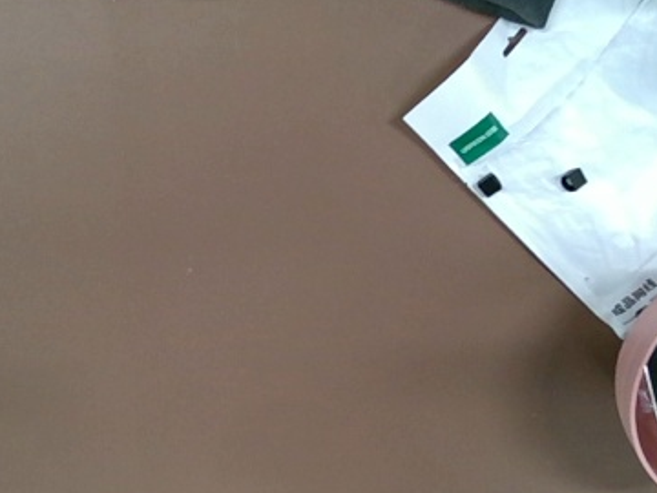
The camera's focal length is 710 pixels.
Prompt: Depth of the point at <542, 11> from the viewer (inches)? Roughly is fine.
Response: approximately 21 in

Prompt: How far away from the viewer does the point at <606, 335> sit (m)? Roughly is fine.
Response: approximately 0.61 m

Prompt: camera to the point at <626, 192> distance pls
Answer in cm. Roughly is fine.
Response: approximately 58 cm

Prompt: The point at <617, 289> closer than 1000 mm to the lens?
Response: yes

